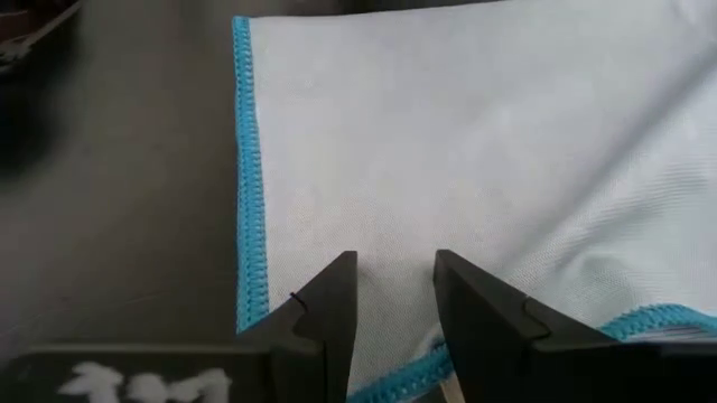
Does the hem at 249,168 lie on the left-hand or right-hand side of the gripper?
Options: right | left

left

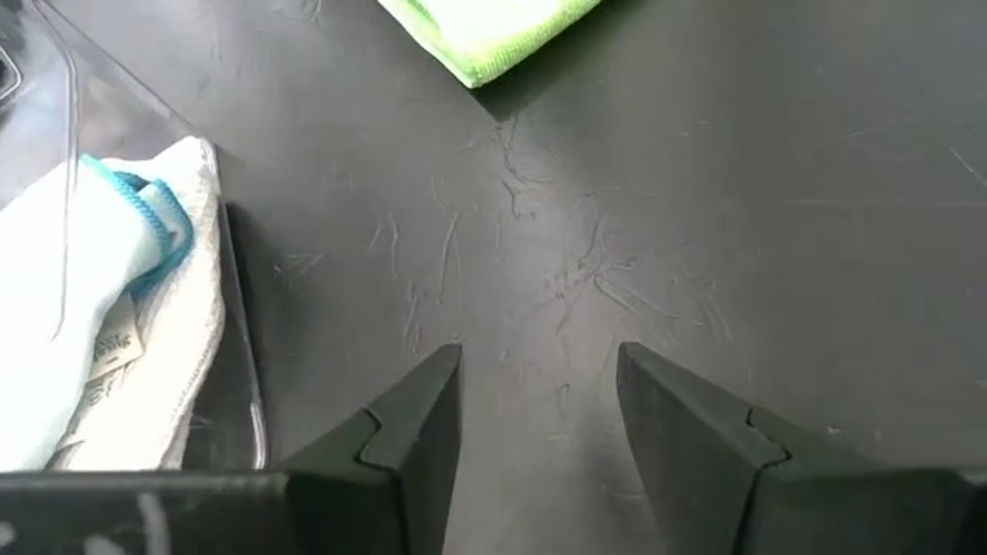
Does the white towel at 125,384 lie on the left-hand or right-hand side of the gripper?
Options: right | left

left

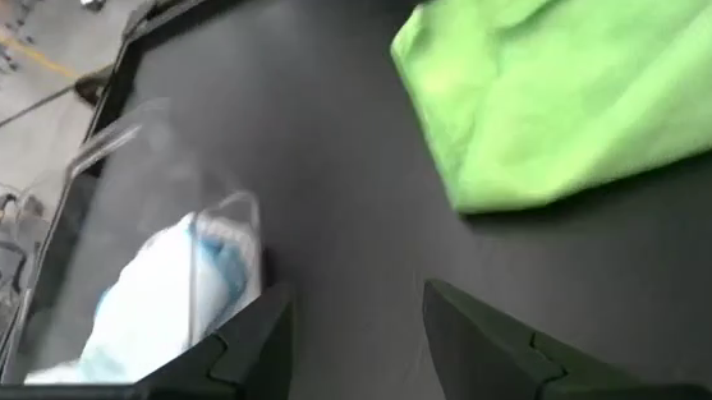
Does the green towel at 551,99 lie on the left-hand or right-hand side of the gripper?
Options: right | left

right

